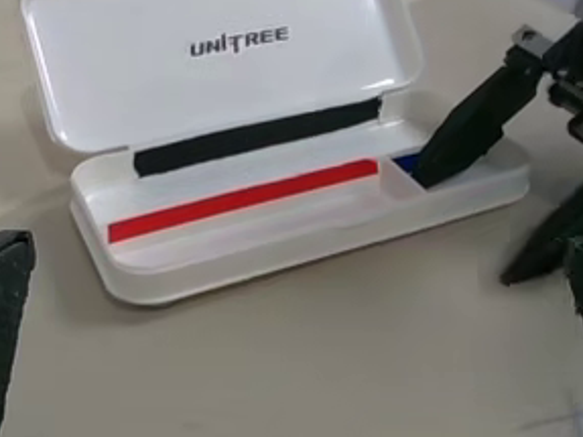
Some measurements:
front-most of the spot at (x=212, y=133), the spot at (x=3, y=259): the spot at (x=3, y=259)
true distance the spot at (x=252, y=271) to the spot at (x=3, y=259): 224 millimetres
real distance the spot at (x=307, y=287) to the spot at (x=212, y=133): 102 millimetres
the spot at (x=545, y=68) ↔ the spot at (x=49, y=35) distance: 220 millimetres
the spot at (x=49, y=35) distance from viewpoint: 359 millimetres
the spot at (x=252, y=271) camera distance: 313 millimetres
